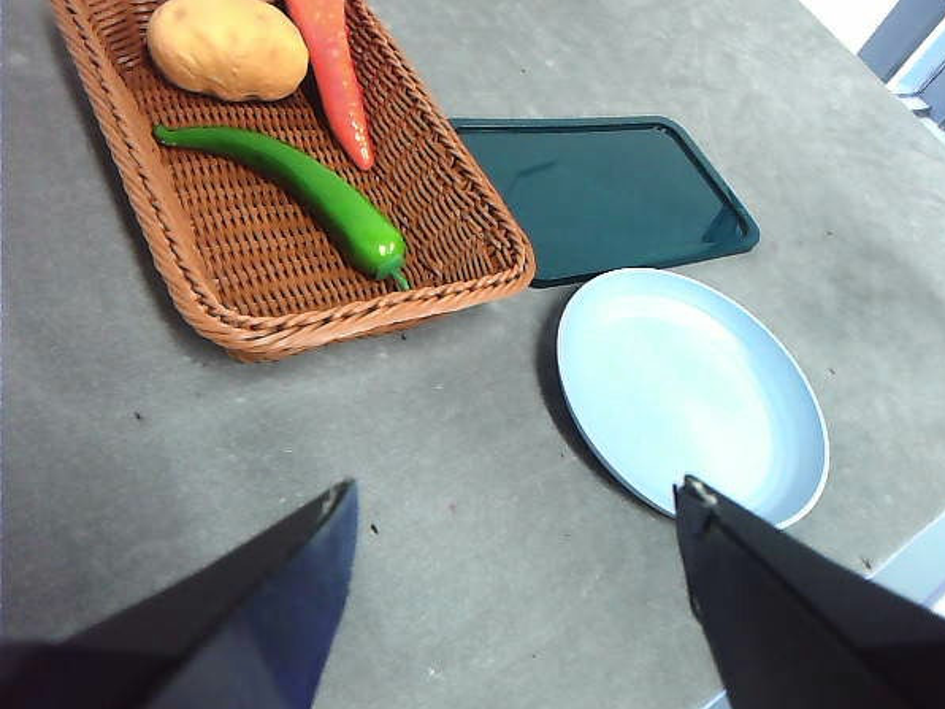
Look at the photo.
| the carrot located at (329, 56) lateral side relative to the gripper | left |
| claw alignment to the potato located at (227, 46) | 17.2 cm left, 9.3 cm up |
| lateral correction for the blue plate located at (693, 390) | right |
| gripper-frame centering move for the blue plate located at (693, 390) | 12.0 cm right, 12.4 cm down |
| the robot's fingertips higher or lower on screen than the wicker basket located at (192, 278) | lower |
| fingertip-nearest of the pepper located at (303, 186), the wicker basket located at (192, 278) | the wicker basket |
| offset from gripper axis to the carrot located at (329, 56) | 12.2 cm left, 9.0 cm up |
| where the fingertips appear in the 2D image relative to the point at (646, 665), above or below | above |
